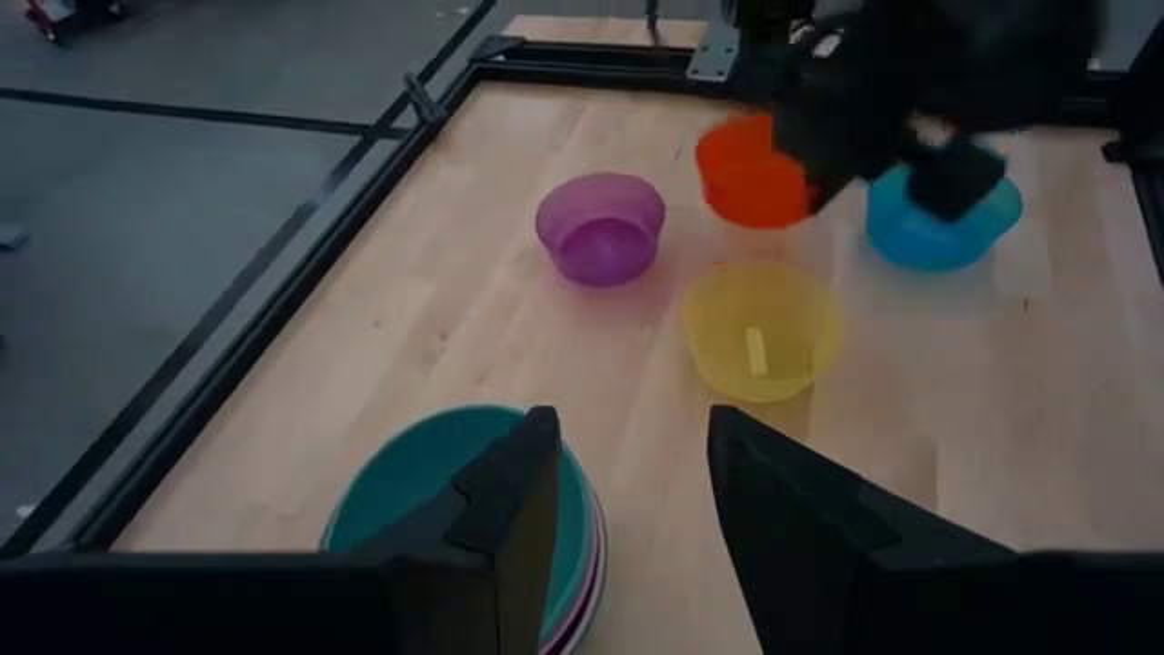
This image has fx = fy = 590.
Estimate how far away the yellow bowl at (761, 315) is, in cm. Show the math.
Actual size ≈ 12.4 cm
Edge pixels: (686, 331), (842, 331)
Apparent size = 842 − 686 = 156 px
Depth = focal length × actual size ÷ apparent size = 590 × 12.4 ÷ 156 = 46.9 cm
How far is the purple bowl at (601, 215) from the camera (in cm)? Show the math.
Actual size ≈ 11.4 cm
Edge pixels: (537, 230), (661, 230)
Apparent size = 661 − 537 = 124 px
Depth = focal length × actual size ÷ apparent size = 590 × 11.4 ÷ 124 = 54.2 cm
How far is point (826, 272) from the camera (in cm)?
51.6
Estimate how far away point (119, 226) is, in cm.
197.2
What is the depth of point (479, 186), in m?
0.653
